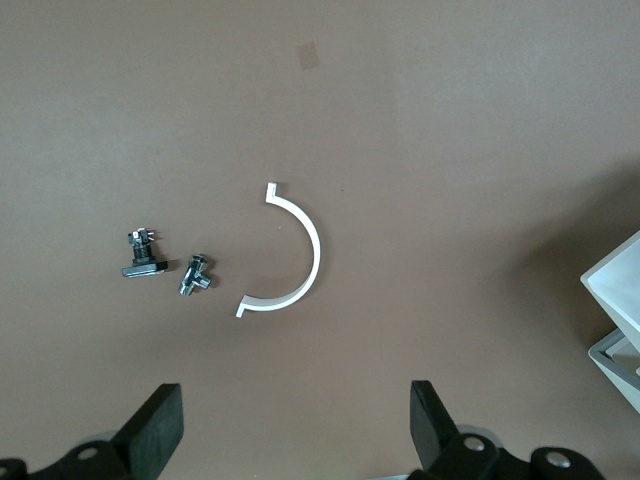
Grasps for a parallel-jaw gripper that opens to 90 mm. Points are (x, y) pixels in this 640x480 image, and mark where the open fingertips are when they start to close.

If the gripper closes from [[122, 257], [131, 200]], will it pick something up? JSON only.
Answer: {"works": false, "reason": "misses"}

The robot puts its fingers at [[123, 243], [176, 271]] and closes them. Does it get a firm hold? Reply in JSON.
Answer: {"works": true}

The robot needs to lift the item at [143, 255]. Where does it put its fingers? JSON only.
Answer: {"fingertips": [[127, 251], [170, 272]]}

